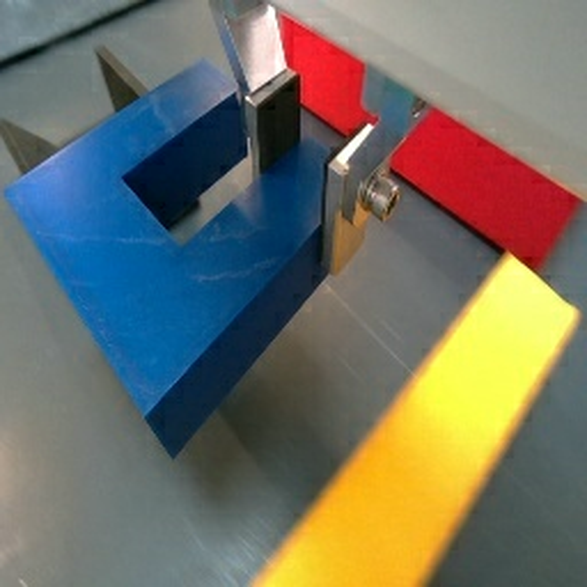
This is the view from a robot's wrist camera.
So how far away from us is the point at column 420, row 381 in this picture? I'd estimate 15.2 centimetres.
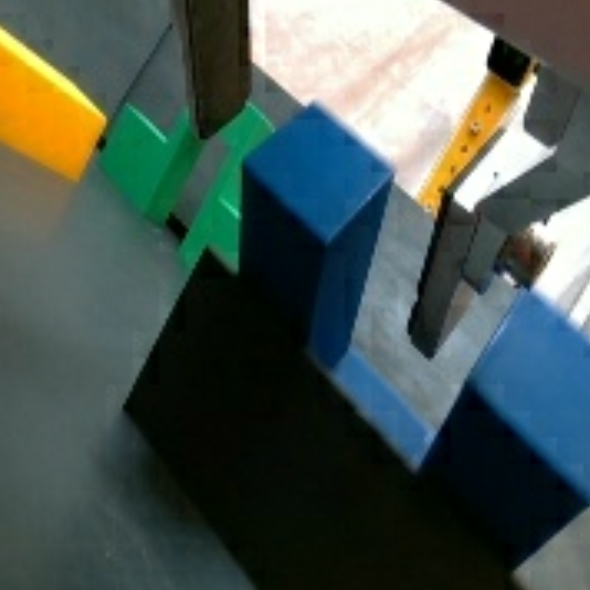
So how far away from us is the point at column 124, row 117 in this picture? I'd estimate 41.5 centimetres.
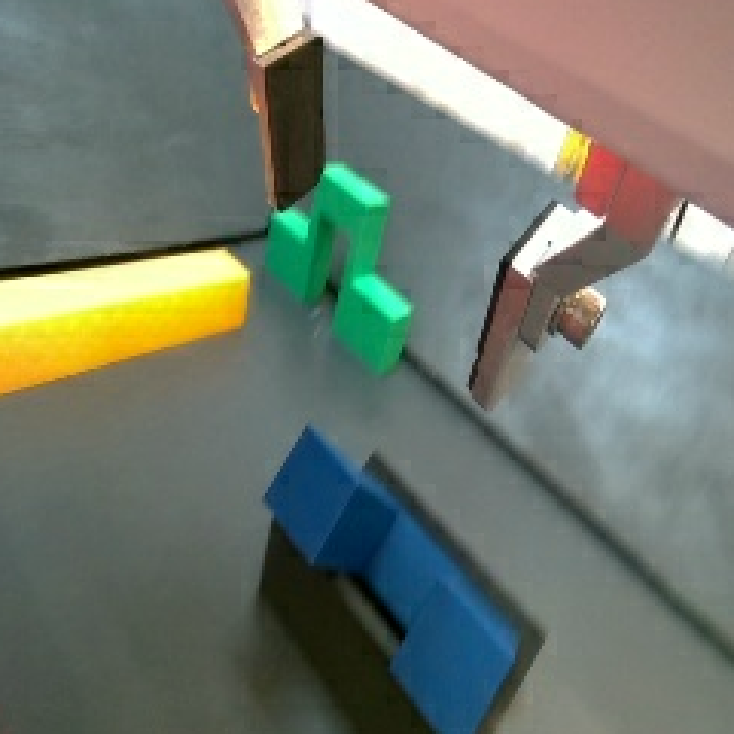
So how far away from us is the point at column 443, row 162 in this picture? I'd estimate 50.1 centimetres.
